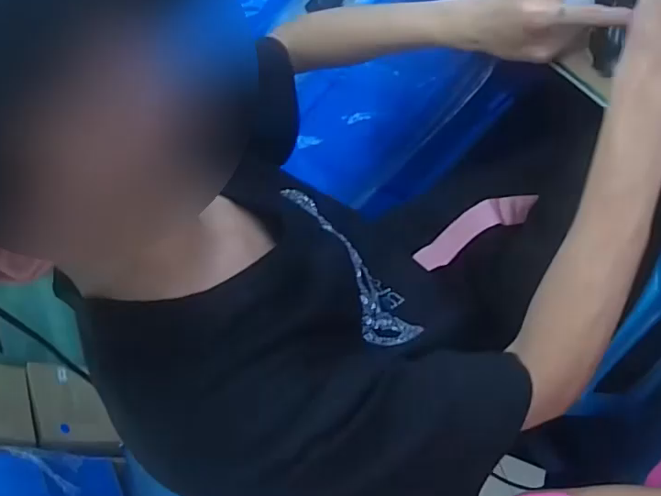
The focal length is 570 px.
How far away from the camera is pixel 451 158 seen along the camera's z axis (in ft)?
2.97

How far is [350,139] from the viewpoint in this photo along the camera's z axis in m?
0.78

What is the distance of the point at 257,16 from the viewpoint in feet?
3.25

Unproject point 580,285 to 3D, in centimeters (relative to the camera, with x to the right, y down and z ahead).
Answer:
(15.9, 2.6, 33.7)

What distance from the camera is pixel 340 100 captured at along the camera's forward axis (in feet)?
2.39

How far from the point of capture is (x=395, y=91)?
0.71 m

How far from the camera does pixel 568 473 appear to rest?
880 mm

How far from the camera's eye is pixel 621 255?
1.072 feet

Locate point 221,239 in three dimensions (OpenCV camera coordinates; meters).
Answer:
(-0.078, -0.004, 0.396)

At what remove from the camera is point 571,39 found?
1.327ft

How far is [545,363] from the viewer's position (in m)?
0.36
